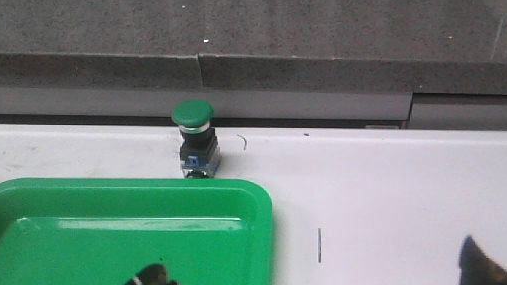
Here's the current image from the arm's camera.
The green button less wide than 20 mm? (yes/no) No
